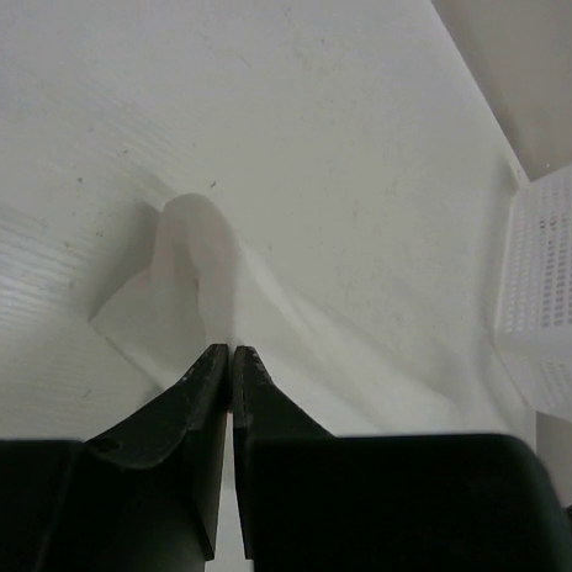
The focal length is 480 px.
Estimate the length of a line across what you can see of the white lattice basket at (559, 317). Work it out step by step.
Physical size ~ 33.4 cm
Edge pixels: (554, 172), (558, 416)
Size in the image = sqrt((558 - 554)**2 + (416 - 172)**2) = 244 px
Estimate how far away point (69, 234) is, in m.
0.20
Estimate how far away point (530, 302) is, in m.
0.57
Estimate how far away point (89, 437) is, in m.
0.20
